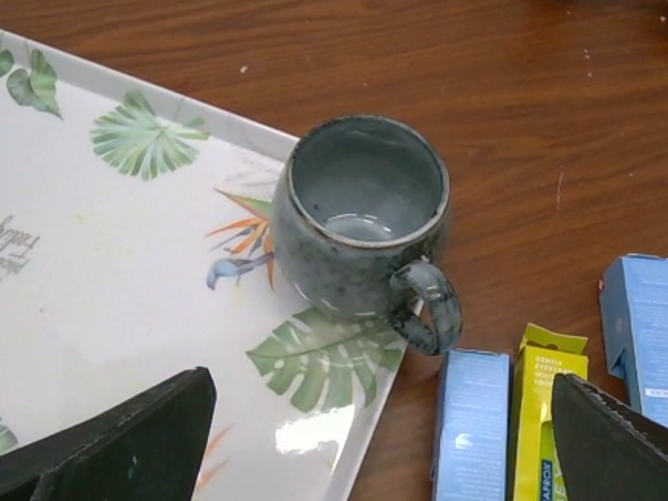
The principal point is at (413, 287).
What is the vector from the point where the gripper's fingertips close together to the grey mug? Camera axes: x right, y down, z forward. Unit: centimeters.
(-2.3, -7.2, 21.6)
